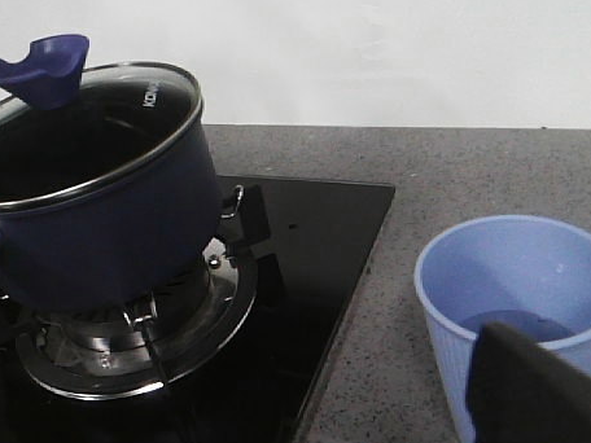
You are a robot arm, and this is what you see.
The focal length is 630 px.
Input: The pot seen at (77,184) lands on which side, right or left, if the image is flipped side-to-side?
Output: Right
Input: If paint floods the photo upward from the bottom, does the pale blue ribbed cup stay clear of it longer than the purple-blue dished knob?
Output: No
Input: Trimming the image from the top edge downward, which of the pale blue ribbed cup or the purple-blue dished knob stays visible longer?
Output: The pale blue ribbed cup
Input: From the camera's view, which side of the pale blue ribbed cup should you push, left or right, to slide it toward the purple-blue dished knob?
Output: Right
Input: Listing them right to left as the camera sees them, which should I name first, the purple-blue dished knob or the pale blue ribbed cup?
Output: The pale blue ribbed cup
